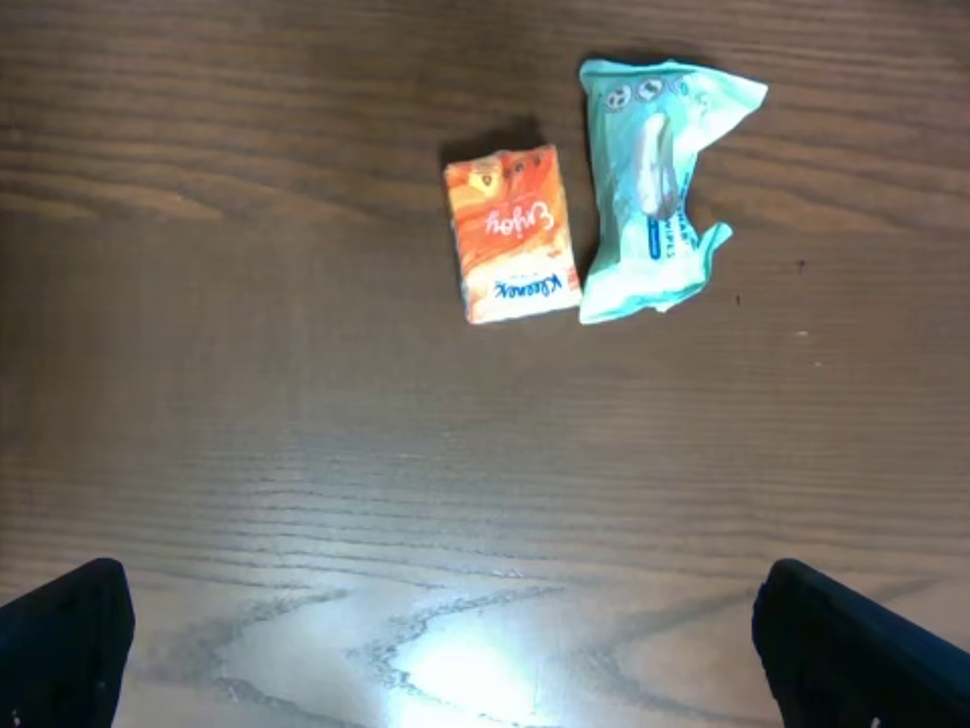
the small orange packet less than 57 cm from the end effector fingertips
Answer: Yep.
Quick one: is the teal wrapper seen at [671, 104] leftward of the tool tip?
Answer: Nope.
How far should the end effector advance along its axis to be level with the teal wrapper (centimeters)? Reply in plain English.
Answer: It's 23.4 cm.
Vertical offset of the teal wrapper w.r.t. gripper axis, tool frame. I need it in centimeters. Reply in plain English.
Answer: It's 4.9 cm up.
